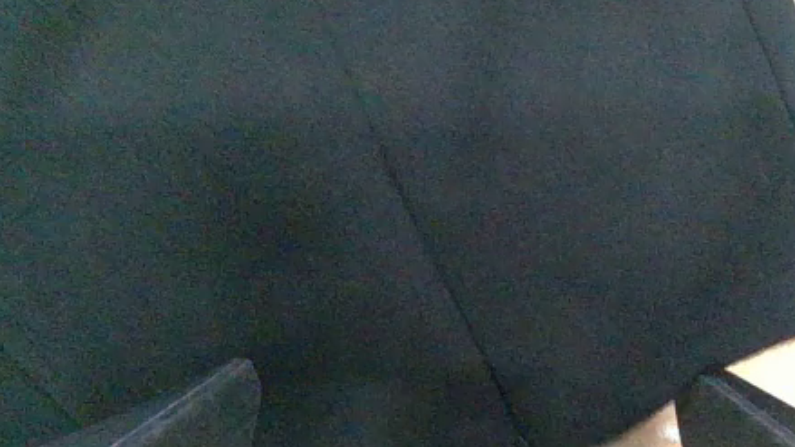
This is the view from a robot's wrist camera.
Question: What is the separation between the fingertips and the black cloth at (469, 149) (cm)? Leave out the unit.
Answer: 5.0

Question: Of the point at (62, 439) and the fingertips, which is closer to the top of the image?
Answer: the fingertips

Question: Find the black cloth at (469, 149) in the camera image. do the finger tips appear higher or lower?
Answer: lower

